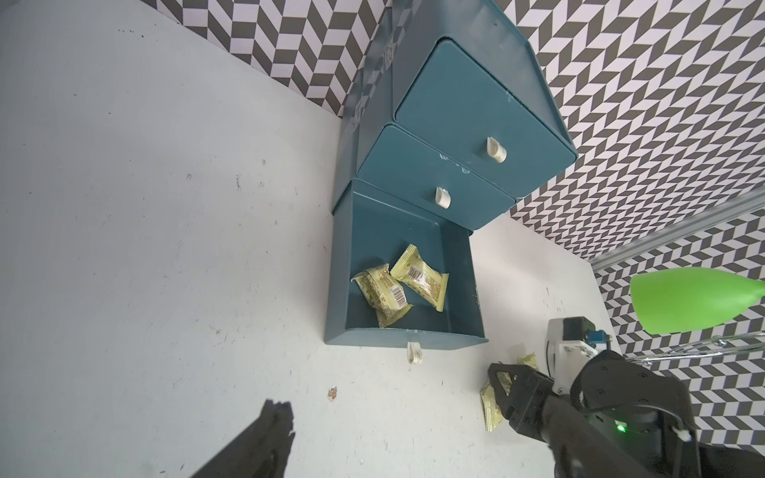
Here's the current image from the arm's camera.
Relative to the camera, the bottom drawer at (378,223) sits at a depth of 0.40 m.
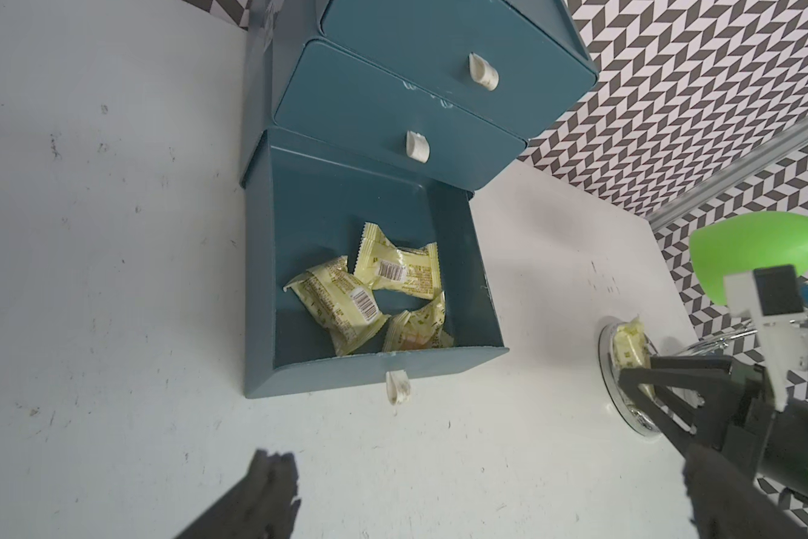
Relative to the camera, the bottom drawer at (316,191) sits at a depth of 0.38 m.
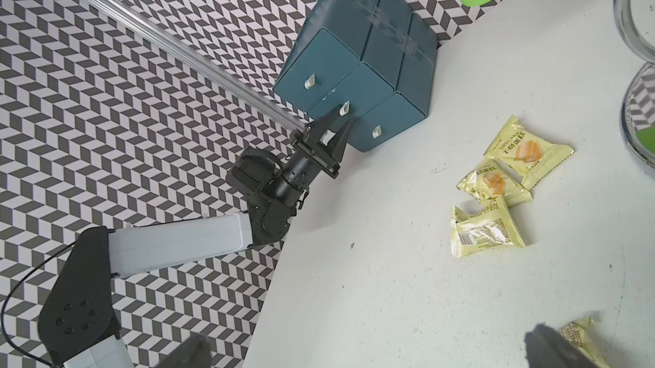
Relative to the camera, the pale yellow cookie packet at (532,155) sits at a depth of 0.32 m.
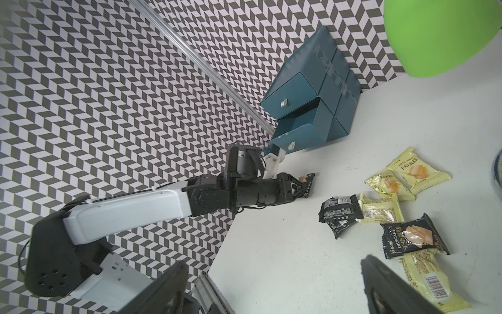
Relative to the camera, the cookie packet at (421,175) sits at a depth of 0.29 m.
